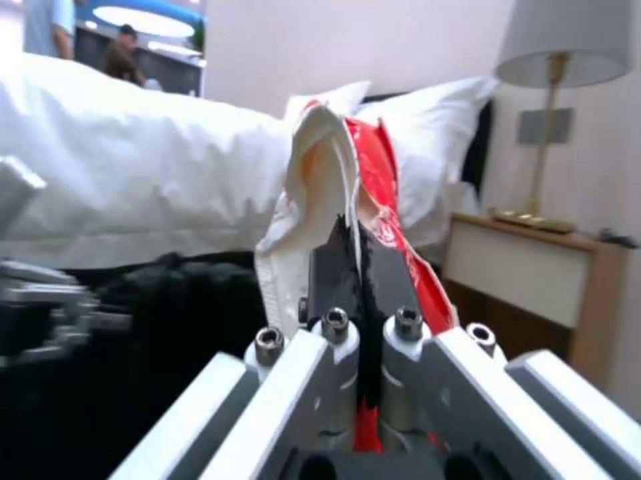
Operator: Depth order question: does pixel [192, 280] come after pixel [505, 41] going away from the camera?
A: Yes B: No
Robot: B
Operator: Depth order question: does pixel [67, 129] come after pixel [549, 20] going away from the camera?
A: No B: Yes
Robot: A
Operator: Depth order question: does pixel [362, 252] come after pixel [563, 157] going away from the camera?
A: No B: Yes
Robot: A
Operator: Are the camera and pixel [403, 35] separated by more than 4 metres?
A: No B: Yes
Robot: A
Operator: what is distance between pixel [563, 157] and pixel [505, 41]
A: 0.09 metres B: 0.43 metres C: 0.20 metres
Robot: B
